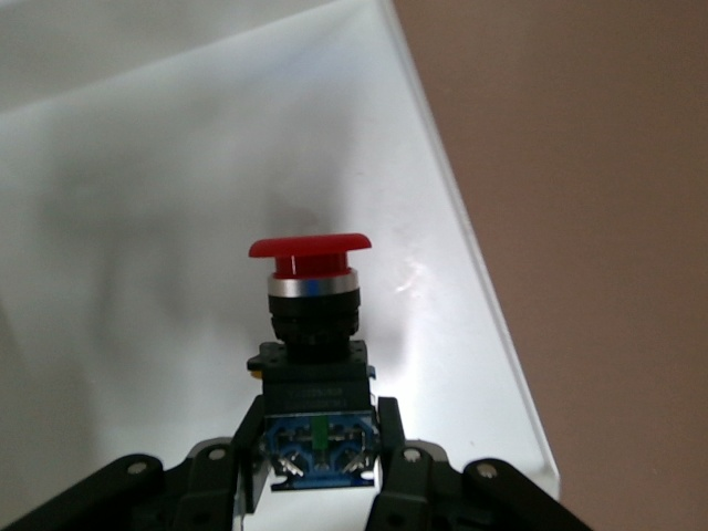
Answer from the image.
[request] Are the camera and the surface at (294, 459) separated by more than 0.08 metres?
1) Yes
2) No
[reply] 1) Yes
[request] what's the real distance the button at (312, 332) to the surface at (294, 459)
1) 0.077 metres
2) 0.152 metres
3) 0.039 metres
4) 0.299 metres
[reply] 3) 0.039 metres
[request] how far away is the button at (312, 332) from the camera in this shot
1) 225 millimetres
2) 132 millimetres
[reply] 2) 132 millimetres
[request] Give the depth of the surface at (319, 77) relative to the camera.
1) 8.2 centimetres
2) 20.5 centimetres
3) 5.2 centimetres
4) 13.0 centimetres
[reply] 2) 20.5 centimetres
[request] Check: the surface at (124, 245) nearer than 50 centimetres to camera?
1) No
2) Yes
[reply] 2) Yes
